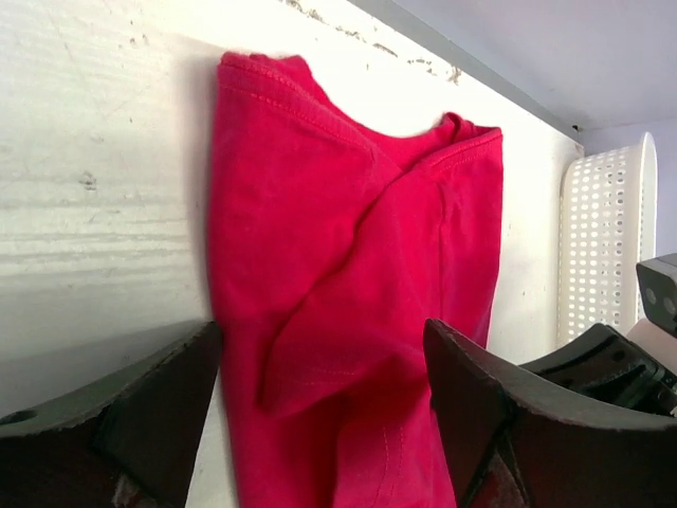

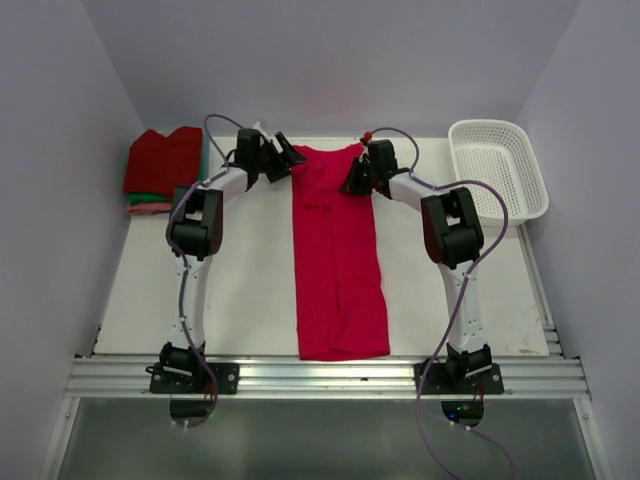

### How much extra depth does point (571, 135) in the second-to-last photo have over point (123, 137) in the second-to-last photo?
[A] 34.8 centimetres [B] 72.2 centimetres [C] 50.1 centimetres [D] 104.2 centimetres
[C] 50.1 centimetres

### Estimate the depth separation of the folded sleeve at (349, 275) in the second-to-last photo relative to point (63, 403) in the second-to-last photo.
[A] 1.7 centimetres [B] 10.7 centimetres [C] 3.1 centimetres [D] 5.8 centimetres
[B] 10.7 centimetres

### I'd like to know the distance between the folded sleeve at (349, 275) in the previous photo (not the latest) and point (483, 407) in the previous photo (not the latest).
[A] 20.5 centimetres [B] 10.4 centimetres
[B] 10.4 centimetres

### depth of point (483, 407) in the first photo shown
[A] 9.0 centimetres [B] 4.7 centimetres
[A] 9.0 centimetres

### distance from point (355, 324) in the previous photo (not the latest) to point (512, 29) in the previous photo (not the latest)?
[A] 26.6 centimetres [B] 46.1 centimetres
[A] 26.6 centimetres

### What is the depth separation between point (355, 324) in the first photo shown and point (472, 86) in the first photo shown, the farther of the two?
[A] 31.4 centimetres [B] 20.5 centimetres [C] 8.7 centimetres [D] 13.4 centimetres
[D] 13.4 centimetres

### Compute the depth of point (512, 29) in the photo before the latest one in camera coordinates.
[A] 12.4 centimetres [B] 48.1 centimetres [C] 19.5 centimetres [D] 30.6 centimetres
[D] 30.6 centimetres

